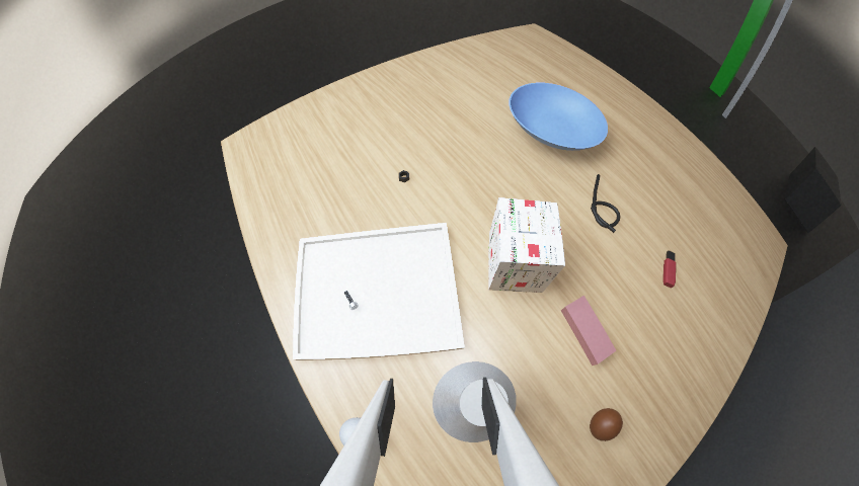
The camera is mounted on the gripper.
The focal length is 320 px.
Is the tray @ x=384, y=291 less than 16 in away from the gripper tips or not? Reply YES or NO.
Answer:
YES
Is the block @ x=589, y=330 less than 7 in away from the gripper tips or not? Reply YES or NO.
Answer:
NO
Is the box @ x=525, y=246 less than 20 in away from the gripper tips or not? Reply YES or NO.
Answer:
YES
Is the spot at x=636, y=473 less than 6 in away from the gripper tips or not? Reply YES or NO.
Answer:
NO
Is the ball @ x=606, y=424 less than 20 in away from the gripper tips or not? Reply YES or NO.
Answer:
YES
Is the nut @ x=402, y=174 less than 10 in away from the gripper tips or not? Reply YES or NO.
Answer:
NO
